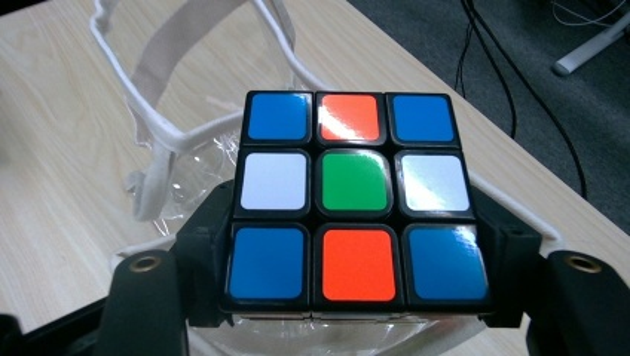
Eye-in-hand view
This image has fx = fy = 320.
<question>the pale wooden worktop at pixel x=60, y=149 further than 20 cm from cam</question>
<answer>Yes.</answer>
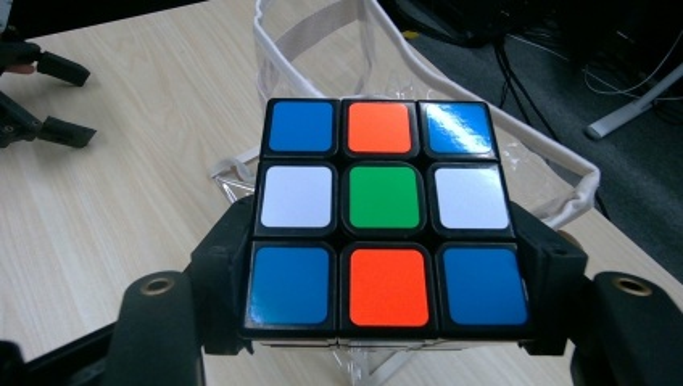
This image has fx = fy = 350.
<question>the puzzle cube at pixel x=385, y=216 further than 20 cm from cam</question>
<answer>No.</answer>
